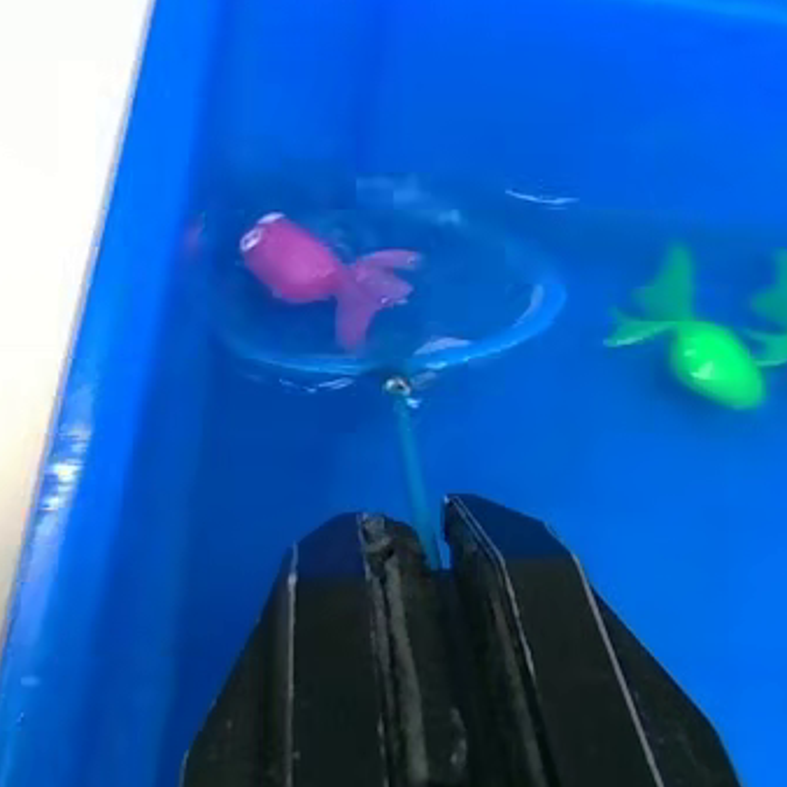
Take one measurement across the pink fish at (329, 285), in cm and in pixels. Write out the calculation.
Physical span ≈ 3.3 cm
Opposite edges: (242, 260), (392, 304)
Span in the image = √((392 − 242)² + (304 − 260)²) = 156 px
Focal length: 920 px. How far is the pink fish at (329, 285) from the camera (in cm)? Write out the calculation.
Depth = focal length × physical span ÷ span in the image = 920 × 3.3 ÷ 156 = 19.5 cm
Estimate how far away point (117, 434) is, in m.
0.11
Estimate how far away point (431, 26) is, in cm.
18.1
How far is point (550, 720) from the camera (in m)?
0.06
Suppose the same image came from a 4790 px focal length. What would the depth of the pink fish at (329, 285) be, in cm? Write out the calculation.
Depth = focal length × physical span ÷ span in the image = 4790 × 3.3 ÷ 156 = 101.3 cm
